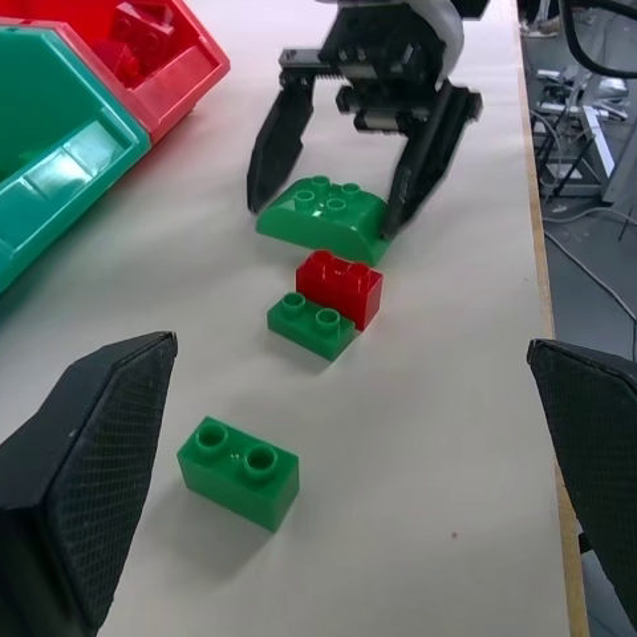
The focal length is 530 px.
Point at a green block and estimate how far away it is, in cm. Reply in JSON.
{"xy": [250, 477], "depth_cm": 14.5}
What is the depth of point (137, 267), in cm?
24.4
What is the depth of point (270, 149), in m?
0.27
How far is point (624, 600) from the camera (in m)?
0.07
